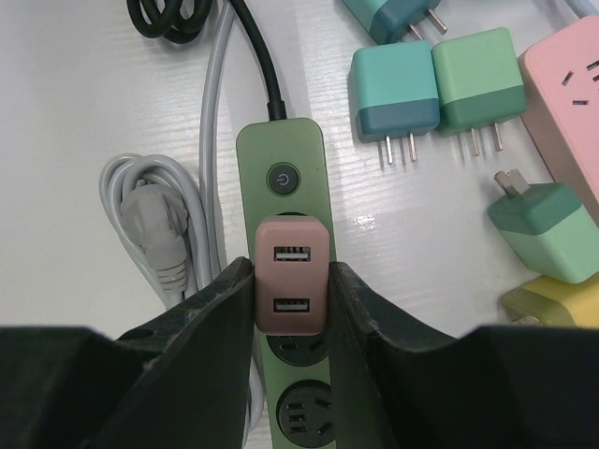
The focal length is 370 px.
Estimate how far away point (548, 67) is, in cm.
18.2
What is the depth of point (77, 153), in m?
0.222
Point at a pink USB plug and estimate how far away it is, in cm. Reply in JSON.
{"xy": [292, 242], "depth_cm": 12.4}
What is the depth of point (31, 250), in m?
0.226
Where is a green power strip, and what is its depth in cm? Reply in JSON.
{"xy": [284, 180], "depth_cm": 18.8}
